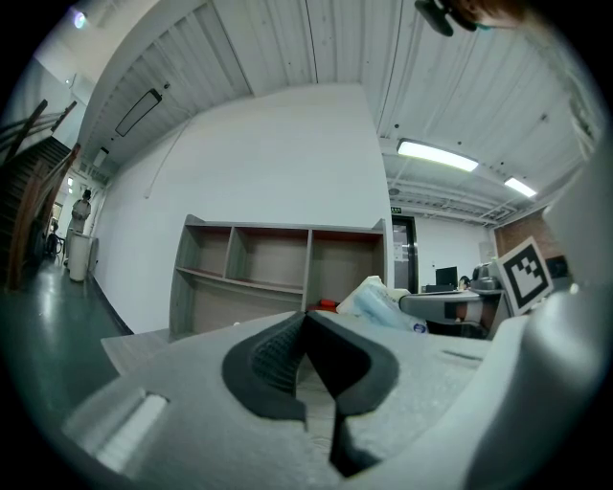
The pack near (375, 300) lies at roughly 183 mm from the camera.
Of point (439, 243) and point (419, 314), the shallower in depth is point (419, 314).
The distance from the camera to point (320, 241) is 607 mm.
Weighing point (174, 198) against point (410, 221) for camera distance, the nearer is point (174, 198).
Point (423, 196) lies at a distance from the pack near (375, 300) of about 3740 mm.
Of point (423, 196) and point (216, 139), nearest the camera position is point (216, 139).
